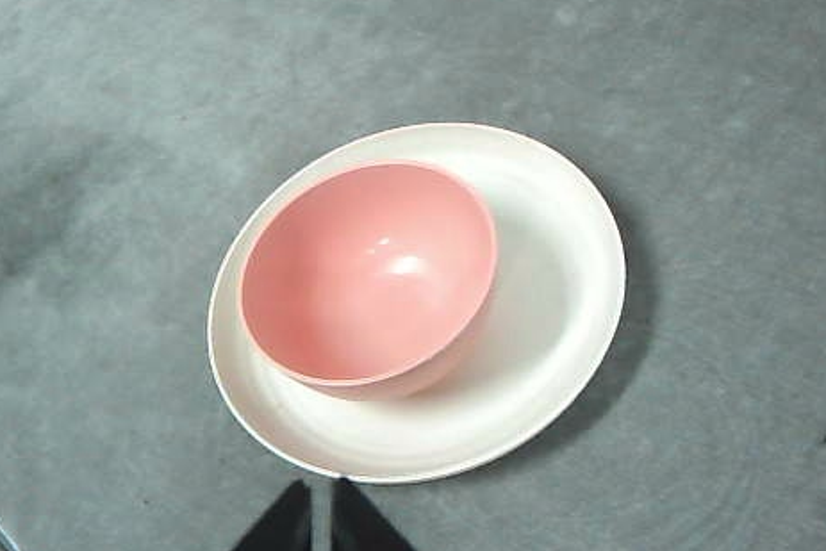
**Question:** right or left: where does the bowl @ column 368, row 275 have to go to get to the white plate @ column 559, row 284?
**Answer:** Right

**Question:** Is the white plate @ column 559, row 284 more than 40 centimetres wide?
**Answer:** No

